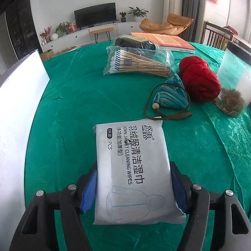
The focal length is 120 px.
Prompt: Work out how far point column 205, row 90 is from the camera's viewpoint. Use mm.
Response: 139 mm.

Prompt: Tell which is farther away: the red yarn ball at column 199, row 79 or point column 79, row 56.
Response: Point column 79, row 56.

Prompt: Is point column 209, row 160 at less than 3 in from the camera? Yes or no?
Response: No.

